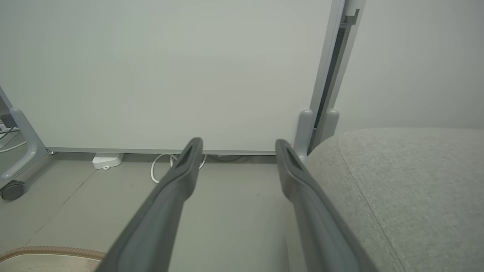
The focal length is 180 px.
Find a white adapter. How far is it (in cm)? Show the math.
Pixel: (106, 160)
Opposite edges: (92, 161), (121, 161)
Apparent size = 121 - 92 = 29 px
Real size ≈ 10.3 cm
Depth = focal length * real size / apparent size = 180 * 10.3 / 29 = 63.9 cm
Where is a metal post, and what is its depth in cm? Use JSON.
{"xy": [321, 113], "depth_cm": 56.3}
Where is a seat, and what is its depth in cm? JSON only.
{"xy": [416, 181], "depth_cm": 17.5}
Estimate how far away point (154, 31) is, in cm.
44.1
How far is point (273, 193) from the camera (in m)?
0.591
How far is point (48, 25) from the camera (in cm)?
43.2
